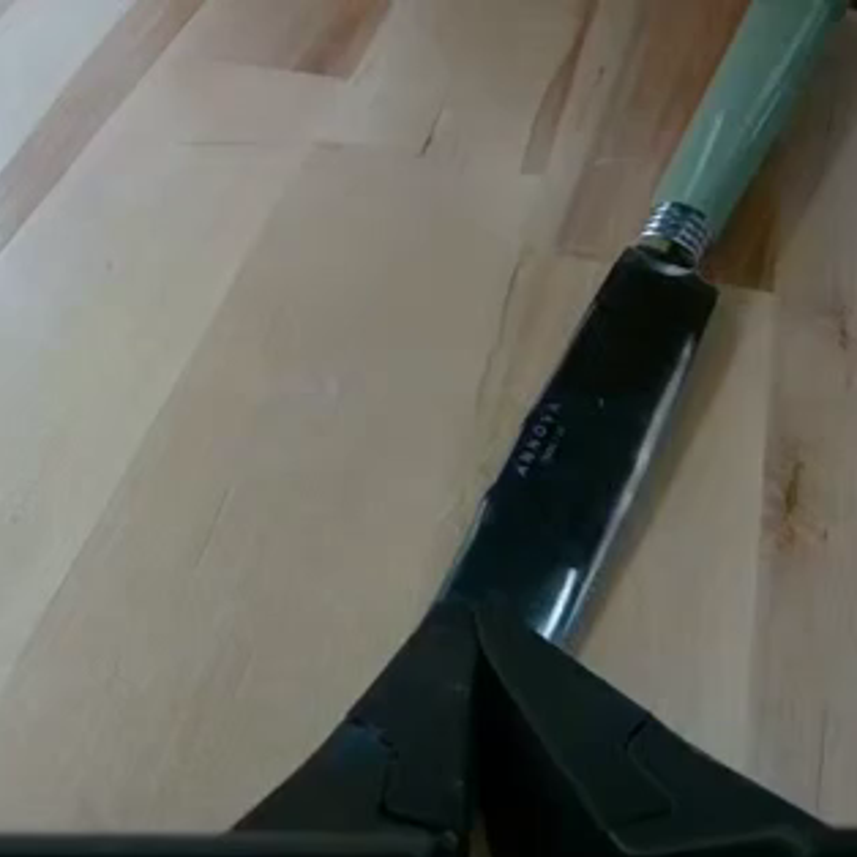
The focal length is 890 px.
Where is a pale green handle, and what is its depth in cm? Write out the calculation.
Position in the image: (749, 99)
Edge pixels: (712, 82), (784, 120)
Span in the image = sqrt((784 - 712)^2 + (120 - 82)^2) = 81 px
Physical span ≈ 1.4 cm
Depth = focal length * physical span / span in the image = 890 * 1.4 / 81 = 15.4 cm
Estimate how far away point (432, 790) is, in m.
0.063
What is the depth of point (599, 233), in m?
0.153
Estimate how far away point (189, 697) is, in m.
0.112
